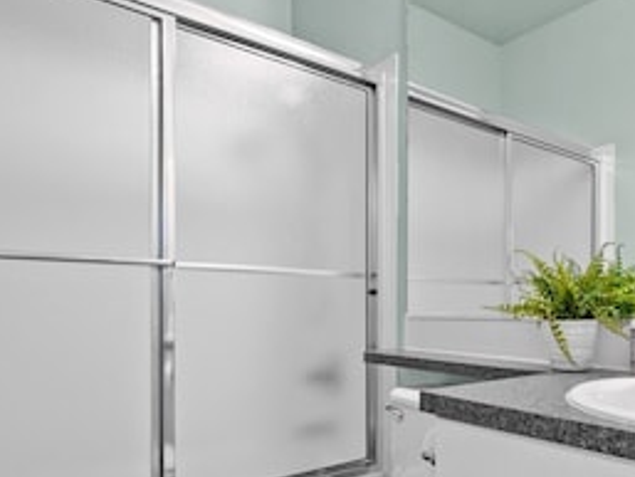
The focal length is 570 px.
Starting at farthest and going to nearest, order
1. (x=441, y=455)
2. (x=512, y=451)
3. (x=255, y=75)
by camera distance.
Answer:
(x=255, y=75) → (x=441, y=455) → (x=512, y=451)

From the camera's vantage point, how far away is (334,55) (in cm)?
217

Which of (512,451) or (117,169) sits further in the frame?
(117,169)

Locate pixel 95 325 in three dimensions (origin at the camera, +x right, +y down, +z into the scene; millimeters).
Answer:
(-582, 254, 1696)

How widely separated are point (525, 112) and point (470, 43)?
1.13 feet

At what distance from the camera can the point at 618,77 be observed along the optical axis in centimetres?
133

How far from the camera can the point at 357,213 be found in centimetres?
218

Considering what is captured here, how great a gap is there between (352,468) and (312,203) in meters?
0.98

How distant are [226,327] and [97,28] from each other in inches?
35.6

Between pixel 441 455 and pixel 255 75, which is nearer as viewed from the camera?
pixel 441 455

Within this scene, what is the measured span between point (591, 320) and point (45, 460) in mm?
1432

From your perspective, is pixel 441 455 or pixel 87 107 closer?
pixel 441 455

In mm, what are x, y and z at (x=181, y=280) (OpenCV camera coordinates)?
(-383, 143, 1838)

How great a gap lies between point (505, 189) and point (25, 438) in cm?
145

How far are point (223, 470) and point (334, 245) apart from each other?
2.79 feet

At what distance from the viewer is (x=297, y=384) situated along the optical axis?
1.98 m

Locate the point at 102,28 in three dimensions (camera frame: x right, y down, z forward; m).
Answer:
(-0.55, -0.56, 1.81)

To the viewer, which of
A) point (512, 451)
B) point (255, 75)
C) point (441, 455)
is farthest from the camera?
point (255, 75)

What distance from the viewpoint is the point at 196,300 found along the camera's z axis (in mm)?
1854

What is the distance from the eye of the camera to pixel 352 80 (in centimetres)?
222

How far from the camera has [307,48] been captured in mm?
2098

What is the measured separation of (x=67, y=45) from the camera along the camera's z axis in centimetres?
177

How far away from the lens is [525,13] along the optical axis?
1607mm
